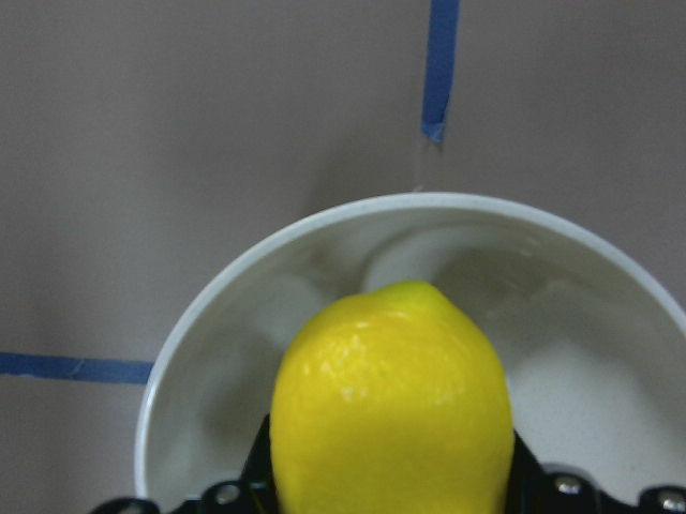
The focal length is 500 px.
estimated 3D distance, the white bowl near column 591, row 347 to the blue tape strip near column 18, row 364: 22.8 centimeters.
